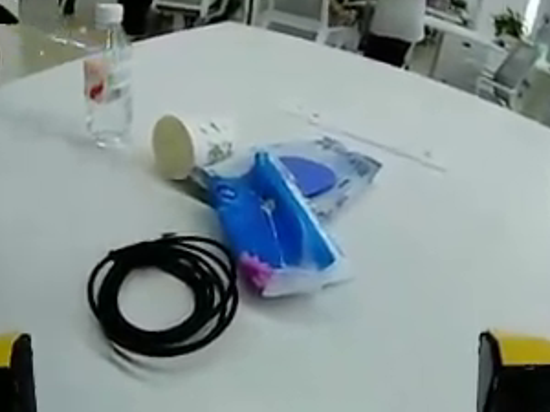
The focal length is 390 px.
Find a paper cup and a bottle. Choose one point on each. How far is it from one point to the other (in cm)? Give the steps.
Paper cup: at (186, 143), depth ~ 40.2 cm
Bottle: at (109, 65), depth ~ 41.3 cm
Difference across the image ~ 13.4 cm
Depth difference = 41.3 - 40.2 = 1.1 cm
Total distance = sqrt(difference across the image**2 + depth difference**2) = sqrt(13.4**2 + 1.1**2) = 13.4 cm
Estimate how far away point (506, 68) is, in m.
2.343
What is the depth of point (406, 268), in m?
0.357
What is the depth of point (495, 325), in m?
0.296
